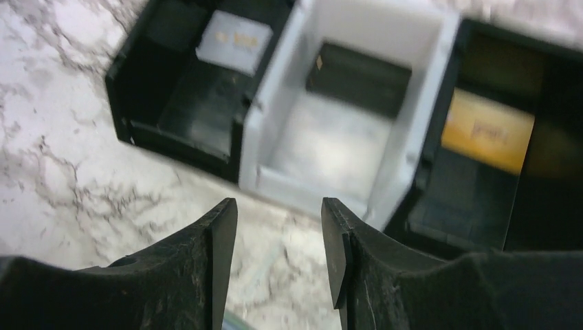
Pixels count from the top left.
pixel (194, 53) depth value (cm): 31.0
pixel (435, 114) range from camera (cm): 20.4
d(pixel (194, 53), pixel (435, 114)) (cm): 24.2
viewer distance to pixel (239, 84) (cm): 30.0
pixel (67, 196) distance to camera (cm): 29.1
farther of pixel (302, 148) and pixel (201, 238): pixel (302, 148)
